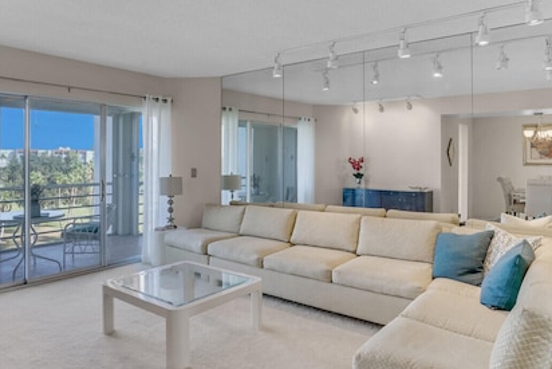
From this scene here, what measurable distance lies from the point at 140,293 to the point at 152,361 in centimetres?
52

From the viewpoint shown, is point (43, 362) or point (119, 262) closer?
point (43, 362)

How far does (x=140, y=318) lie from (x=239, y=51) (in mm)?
2865

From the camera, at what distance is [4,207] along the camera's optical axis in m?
4.35

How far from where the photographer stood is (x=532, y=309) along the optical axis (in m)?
1.79

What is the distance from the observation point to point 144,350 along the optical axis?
9.85ft

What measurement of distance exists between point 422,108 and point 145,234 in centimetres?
375

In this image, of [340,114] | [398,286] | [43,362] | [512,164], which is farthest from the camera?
[340,114]

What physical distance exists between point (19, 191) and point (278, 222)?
2.95m

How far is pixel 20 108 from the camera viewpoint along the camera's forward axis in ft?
14.1

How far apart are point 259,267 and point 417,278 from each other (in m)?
1.53

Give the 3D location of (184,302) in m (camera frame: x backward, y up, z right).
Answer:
(-2.93, -0.84, -0.67)

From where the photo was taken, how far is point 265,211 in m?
5.00

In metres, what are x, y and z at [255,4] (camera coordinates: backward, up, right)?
(-3.00, 1.35, -0.16)

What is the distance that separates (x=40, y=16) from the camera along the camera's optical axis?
3158 millimetres

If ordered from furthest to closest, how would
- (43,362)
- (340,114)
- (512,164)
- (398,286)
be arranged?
(340,114)
(512,164)
(398,286)
(43,362)

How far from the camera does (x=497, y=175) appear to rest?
4.02 metres

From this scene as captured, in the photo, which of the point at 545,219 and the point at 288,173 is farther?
the point at 288,173

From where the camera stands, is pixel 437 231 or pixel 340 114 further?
pixel 340 114

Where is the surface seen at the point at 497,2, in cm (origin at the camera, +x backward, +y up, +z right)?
(-307, 134, 161)

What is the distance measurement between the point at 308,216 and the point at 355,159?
85 centimetres

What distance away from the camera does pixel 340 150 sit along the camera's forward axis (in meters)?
4.89

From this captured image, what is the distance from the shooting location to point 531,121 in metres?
3.92
